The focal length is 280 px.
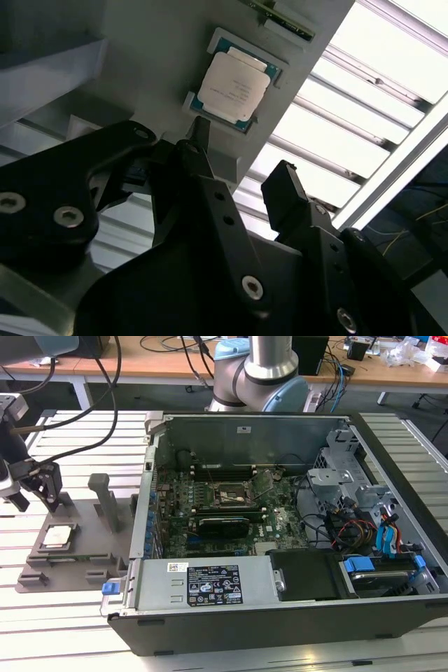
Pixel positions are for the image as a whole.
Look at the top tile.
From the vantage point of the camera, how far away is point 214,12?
18.5 centimetres

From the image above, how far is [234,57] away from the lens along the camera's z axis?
18.7cm

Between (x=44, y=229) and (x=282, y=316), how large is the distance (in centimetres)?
5.7

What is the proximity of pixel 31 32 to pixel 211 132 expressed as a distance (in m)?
0.147

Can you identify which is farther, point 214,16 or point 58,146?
point 214,16

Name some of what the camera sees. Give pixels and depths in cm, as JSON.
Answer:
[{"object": "cpu", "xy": [234, 84], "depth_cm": 19.5}]

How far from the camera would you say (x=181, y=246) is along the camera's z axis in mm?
75

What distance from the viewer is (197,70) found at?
0.205m

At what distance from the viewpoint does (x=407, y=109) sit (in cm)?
22.3

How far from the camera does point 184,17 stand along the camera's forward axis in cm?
18.7

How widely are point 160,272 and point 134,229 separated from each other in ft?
0.827

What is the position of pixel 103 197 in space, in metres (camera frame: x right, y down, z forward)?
(-0.041, 0.011, 0.095)

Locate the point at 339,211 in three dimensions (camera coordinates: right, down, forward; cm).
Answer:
(11.8, 4.6, 27.9)

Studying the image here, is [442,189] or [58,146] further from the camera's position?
[442,189]

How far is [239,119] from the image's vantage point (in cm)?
20.9

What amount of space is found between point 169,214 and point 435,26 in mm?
224

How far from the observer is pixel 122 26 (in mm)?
191

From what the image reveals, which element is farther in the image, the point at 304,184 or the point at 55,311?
the point at 304,184
